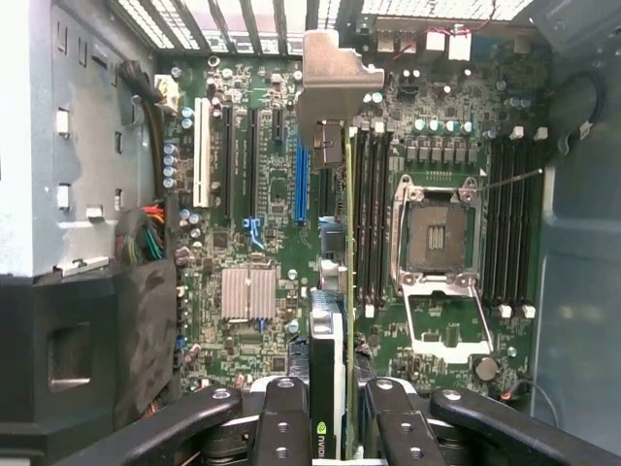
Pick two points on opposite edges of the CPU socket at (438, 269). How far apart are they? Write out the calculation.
Actual size ≈ 14.0 cm
Edge pixels: (432, 187), (446, 362)
Size in the image = √((446 − 432)² + (362 − 187)²) = 176 px
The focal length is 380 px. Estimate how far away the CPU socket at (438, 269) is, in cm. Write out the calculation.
Depth = focal length × actual size ÷ size in the image = 380 × 14.0 ÷ 176 = 30.2 cm
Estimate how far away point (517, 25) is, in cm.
28.4
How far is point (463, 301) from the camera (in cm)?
33.1
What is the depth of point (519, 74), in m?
0.319
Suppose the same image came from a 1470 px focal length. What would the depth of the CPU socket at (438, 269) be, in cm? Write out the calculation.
Depth = focal length × actual size ÷ size in the image = 1470 × 14.0 ÷ 176 = 116.9 cm
